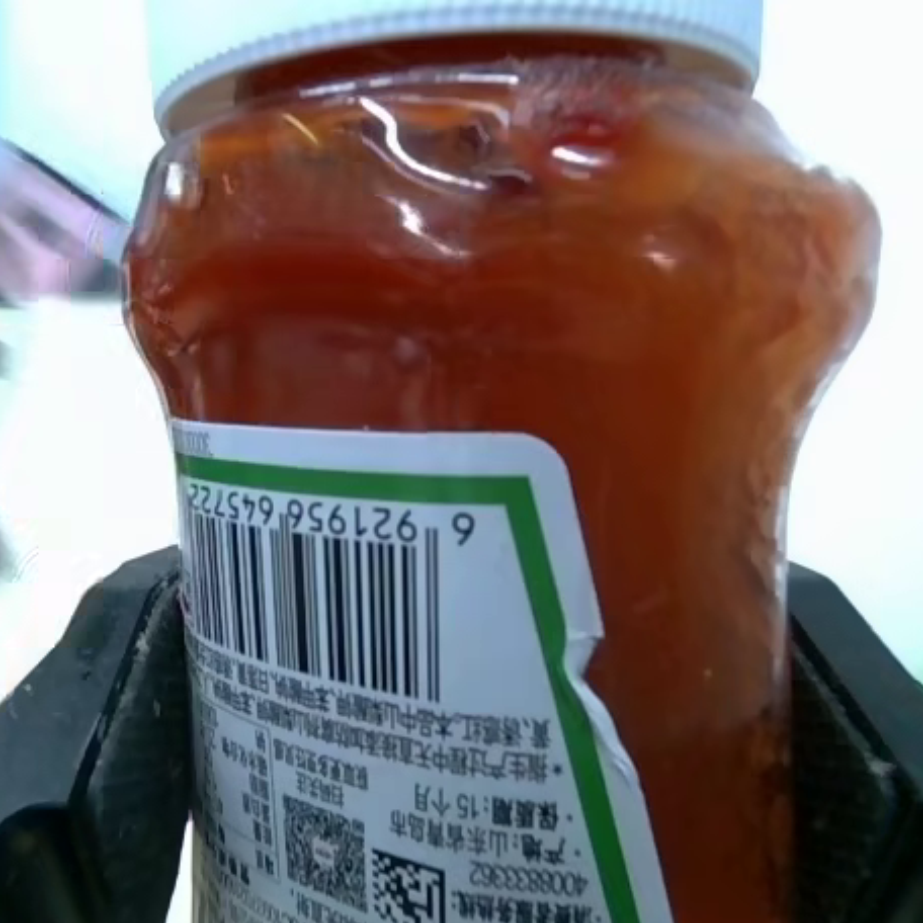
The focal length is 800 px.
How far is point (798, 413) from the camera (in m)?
0.062
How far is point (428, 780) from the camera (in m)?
0.060
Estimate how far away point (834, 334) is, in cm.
6.3
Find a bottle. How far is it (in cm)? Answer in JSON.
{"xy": [494, 507], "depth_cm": 5.7}
